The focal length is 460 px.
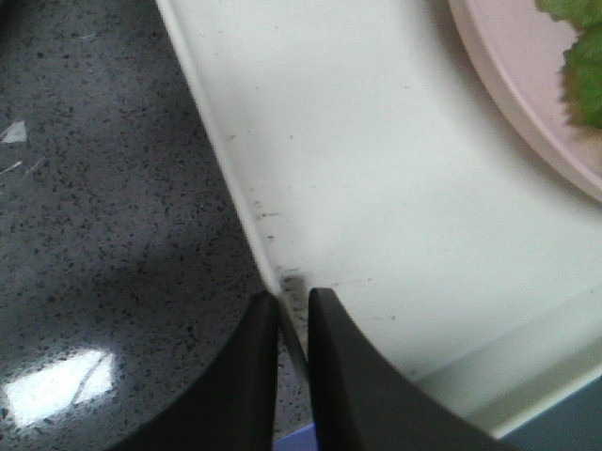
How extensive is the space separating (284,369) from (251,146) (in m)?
0.127

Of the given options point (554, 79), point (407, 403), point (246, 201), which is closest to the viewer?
point (407, 403)

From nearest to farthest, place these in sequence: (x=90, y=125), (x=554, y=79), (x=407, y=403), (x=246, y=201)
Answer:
(x=407, y=403) < (x=246, y=201) < (x=554, y=79) < (x=90, y=125)

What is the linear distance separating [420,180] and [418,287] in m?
0.035

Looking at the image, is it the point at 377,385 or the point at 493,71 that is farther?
the point at 493,71

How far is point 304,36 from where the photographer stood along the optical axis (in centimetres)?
14.9

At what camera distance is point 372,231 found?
0.483 ft

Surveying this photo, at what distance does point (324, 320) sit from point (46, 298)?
0.153 metres

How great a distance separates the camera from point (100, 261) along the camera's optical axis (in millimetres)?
208

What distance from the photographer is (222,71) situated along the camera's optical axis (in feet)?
0.463

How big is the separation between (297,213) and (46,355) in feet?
0.444

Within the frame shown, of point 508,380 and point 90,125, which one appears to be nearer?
point 508,380

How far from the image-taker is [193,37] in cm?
14.0

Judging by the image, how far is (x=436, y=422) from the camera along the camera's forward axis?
0.066m

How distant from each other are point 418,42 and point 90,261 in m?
0.161

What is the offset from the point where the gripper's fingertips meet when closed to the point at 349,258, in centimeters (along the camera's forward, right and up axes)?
(2.4, 1.8, 1.3)

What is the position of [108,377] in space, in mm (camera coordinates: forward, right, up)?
(205, -79, -75)

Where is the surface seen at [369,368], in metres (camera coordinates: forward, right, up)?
(0.081, 0.014, -0.028)

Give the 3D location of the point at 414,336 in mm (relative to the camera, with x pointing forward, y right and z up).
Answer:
(148, 39, -42)

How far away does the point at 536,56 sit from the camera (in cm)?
16.5

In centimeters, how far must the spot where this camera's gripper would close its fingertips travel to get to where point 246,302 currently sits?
10.4

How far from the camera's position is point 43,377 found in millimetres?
198

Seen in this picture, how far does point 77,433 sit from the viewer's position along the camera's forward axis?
20.0 centimetres

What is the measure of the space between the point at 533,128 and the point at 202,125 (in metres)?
0.141

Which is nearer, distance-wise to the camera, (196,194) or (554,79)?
(554,79)

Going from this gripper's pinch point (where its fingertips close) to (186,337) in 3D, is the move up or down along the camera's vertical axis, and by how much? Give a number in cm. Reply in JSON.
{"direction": "down", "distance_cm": 3.1}

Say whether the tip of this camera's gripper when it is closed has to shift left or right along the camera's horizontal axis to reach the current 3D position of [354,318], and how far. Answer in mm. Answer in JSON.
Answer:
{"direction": "right", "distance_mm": 19}
